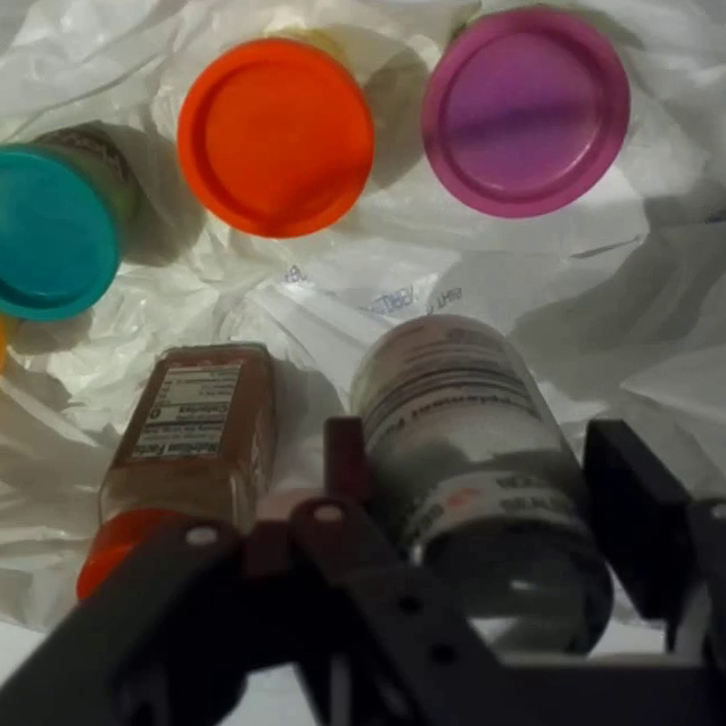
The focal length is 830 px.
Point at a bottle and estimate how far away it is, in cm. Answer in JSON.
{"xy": [199, 440], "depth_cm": 25.6}
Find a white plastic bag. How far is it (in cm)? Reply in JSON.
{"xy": [659, 293], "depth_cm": 27.7}
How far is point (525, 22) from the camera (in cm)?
19.8
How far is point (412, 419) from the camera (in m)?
0.168
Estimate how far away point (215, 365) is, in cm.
29.5
